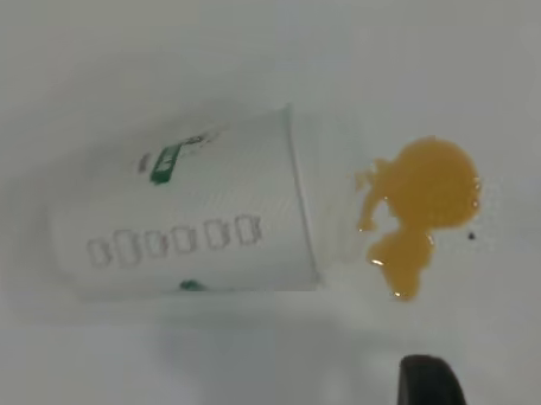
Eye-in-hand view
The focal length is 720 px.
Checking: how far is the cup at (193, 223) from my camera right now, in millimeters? around 320 mm
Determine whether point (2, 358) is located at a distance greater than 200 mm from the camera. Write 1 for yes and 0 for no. 1
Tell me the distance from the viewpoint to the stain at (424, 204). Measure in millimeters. around 410 mm
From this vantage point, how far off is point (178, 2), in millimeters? around 437 mm
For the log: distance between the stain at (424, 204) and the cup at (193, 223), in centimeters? around 15 cm
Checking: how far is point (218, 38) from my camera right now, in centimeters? around 43 cm
